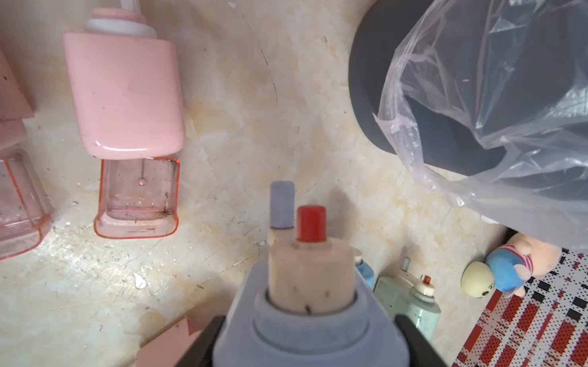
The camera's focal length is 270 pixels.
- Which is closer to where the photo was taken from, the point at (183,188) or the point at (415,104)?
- the point at (415,104)
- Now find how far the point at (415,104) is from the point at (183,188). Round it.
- about 21cm
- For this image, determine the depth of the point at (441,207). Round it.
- about 46cm
